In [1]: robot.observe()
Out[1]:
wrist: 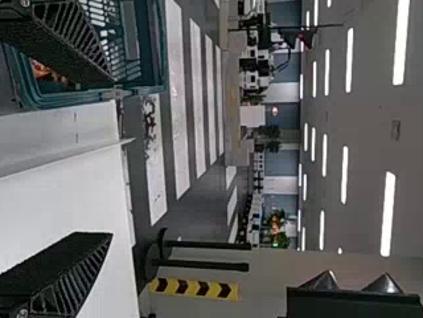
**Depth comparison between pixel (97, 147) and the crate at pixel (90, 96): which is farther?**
pixel (97, 147)

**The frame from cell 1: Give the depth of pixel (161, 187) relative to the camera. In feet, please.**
9.4

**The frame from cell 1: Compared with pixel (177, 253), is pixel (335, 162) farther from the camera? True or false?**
true

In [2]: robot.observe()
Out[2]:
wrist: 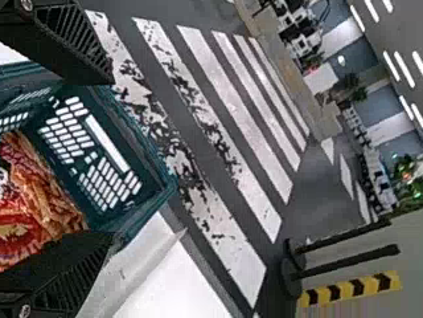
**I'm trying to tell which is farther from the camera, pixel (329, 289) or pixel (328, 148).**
pixel (328, 148)

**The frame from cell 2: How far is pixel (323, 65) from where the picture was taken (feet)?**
25.6

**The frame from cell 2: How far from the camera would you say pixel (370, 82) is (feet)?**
40.0

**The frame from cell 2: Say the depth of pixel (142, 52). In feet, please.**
7.2

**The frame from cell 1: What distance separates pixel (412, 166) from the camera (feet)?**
10.7

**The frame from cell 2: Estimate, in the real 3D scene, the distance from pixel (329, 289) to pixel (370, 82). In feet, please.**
40.4

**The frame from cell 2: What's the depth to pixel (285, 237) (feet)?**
9.0

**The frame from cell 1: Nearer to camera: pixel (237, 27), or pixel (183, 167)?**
pixel (183, 167)

